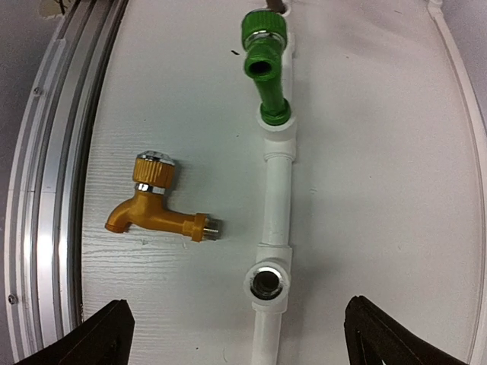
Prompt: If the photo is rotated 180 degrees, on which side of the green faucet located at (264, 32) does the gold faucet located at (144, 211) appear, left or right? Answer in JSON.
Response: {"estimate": "right"}

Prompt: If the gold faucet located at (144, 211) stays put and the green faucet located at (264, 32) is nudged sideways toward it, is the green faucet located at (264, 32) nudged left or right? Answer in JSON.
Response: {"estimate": "left"}

